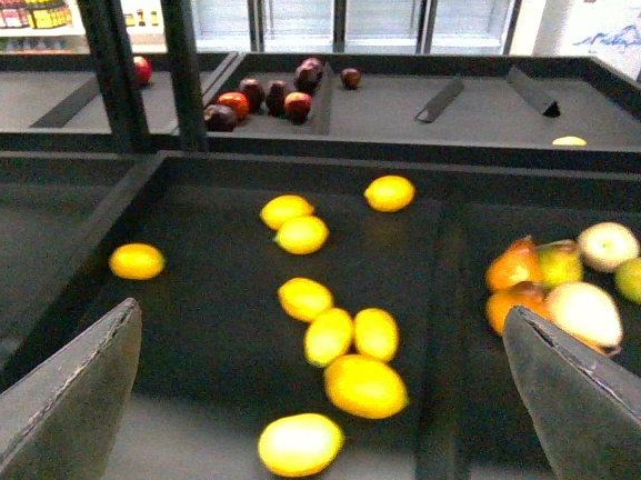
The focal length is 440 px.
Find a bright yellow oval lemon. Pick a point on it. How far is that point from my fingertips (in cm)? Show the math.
Where the fingertips would meet: pixel (320, 318), depth: about 10.0 cm
Bright yellow oval lemon: pixel (133, 260), depth: about 70.8 cm
Forward = object depth - fingertip depth = 70.8 - 10.0 = 60.8 cm
Right of the fingertips: about -25.1 cm
Down from the fingertips: about 4.4 cm
Distance = sqrt(forward^2 + right^2 + down^2) = sqrt(60.8^2 + (-25.1)^2 + 4.4^2) = 65.9 cm
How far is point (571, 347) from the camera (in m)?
0.081
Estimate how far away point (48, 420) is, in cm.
6.6
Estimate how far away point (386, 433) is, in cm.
48.6
